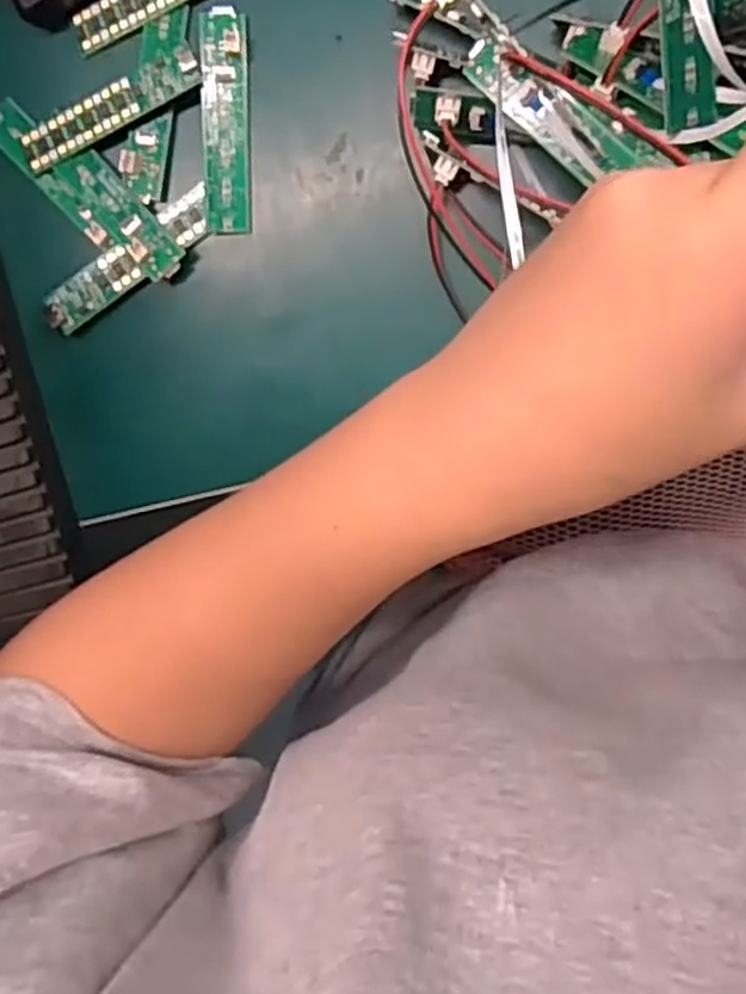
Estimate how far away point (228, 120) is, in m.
0.330
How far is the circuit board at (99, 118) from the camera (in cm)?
33.5
